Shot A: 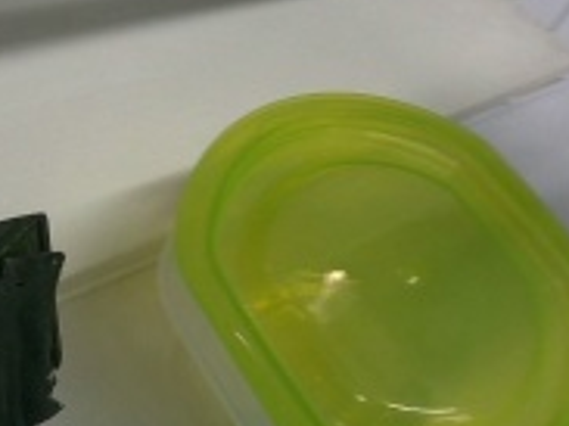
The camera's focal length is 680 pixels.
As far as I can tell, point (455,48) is 30.3 centimeters from the camera.
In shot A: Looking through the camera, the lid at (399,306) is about 15.0 centimeters away.
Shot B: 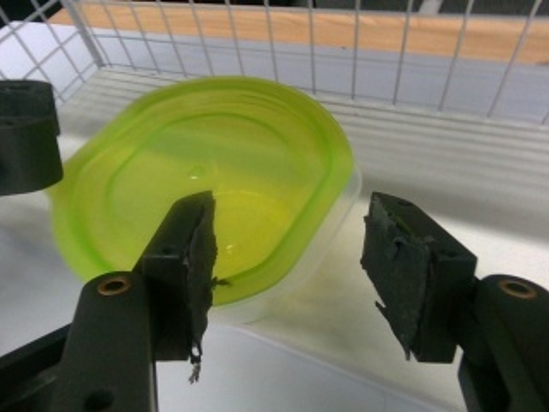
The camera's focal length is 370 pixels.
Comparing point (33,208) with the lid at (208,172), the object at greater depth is point (33,208).
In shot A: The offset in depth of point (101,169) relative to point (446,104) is -8.1 centimeters.
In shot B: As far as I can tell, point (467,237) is 17.2 centimeters from the camera.
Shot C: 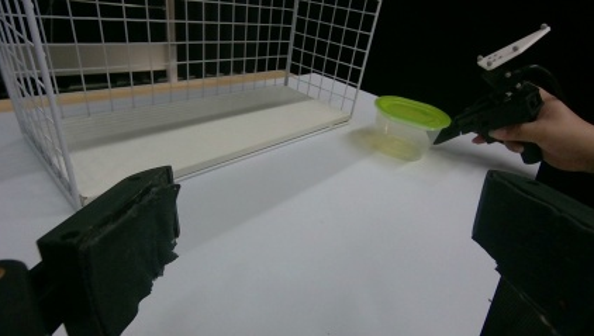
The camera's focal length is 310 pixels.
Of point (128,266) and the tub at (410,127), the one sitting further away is the tub at (410,127).
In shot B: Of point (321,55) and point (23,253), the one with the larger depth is point (321,55).
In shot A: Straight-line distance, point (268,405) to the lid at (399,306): 4.4 centimeters.
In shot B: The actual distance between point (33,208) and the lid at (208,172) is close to 15.2 centimeters.
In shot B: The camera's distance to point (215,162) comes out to 12.9 centimeters.
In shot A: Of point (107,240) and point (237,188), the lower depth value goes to point (237,188).
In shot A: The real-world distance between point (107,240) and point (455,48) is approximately 19.1 centimeters.
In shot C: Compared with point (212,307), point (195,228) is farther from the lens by 5.7 centimeters.
